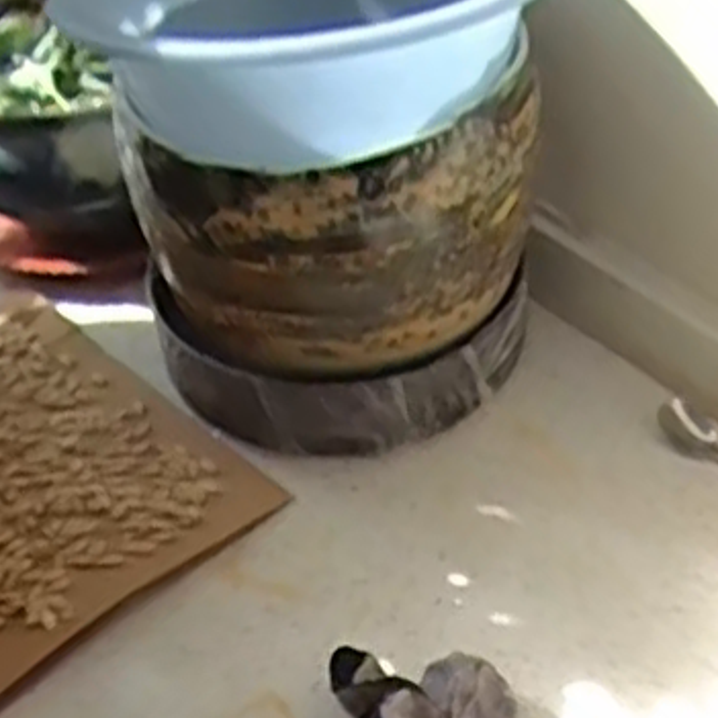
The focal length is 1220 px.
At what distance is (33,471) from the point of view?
2.140 ft

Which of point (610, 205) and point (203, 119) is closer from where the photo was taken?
point (203, 119)

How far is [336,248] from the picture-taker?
0.57 m

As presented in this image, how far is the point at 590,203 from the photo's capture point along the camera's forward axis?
0.69m

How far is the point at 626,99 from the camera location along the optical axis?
0.66 m

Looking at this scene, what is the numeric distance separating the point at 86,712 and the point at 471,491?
0.717 ft

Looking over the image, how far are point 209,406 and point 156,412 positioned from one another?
0.150ft

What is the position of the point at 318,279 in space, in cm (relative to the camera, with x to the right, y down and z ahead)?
(-1.9, -3.8, 58.2)

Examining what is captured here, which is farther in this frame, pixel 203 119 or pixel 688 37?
pixel 688 37

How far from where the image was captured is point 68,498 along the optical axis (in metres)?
0.63

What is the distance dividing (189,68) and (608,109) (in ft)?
0.83

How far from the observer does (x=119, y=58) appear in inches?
21.92

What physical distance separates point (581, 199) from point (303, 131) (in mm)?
214

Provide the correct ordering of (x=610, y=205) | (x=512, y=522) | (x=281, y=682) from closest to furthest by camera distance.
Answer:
(x=281, y=682)
(x=512, y=522)
(x=610, y=205)

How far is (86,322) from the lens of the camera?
2.481ft

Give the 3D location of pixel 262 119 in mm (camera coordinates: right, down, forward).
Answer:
(-42, -104, 542)

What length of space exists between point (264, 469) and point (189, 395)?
6.1 cm

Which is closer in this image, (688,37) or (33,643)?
(33,643)

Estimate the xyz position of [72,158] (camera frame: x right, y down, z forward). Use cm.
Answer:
(-16.4, -11.5, 71.8)

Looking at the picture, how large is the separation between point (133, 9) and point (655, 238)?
0.988 feet

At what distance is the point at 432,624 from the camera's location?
1.870 feet

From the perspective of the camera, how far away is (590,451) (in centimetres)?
64.1

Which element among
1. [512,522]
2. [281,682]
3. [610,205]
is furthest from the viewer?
[610,205]
